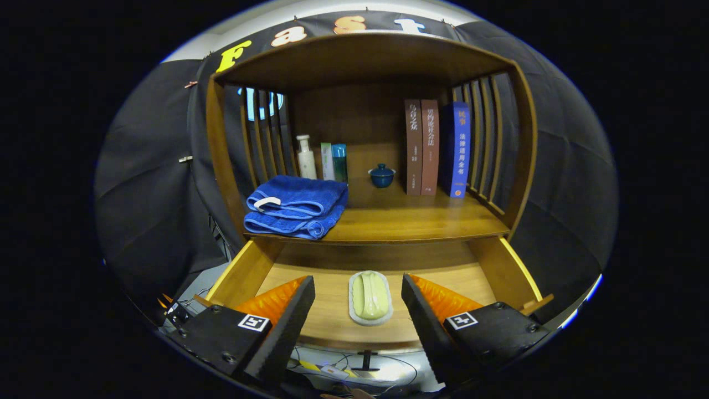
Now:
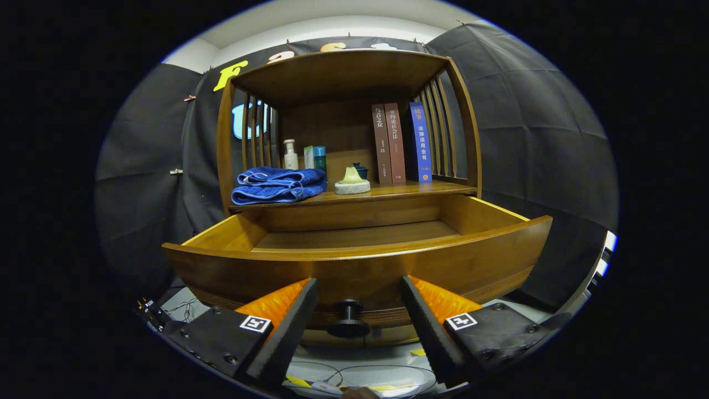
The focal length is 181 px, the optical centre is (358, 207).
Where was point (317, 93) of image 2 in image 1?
[334, 77]
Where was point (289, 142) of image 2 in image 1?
[303, 138]
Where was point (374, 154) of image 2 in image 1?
[403, 154]
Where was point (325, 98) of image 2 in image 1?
[345, 82]
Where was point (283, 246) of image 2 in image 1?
[303, 265]
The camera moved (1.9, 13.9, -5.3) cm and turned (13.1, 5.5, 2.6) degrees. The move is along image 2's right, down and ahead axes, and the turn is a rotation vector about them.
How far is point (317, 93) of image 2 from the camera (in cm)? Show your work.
Same point in image 1: (334, 77)
Lens distortion: too large to triangulate
Depth: about 48.4 cm
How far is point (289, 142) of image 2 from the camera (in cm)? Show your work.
Same point in image 1: (303, 138)
Lens distortion: too large to triangulate
Depth: about 51.4 cm
